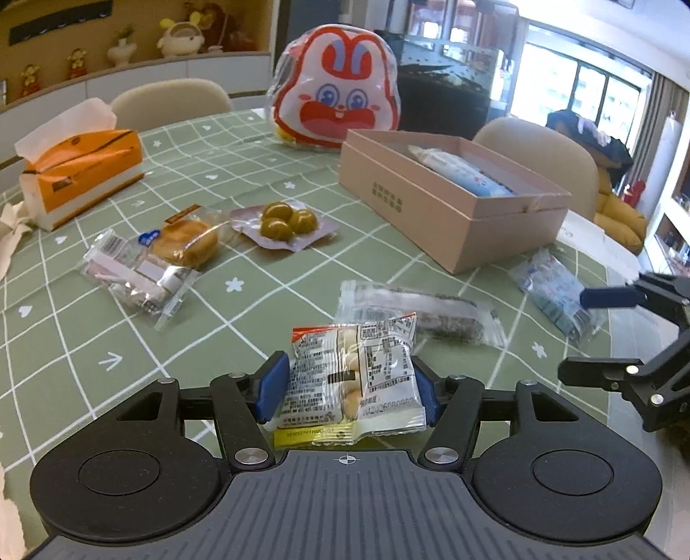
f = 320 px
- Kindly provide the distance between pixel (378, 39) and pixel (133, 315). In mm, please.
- 502mm
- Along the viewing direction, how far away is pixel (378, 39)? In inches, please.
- 16in
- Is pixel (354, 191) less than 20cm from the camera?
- No
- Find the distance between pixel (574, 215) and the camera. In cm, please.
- 42cm
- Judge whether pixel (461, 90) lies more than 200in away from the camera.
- No
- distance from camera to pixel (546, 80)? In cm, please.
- 243cm
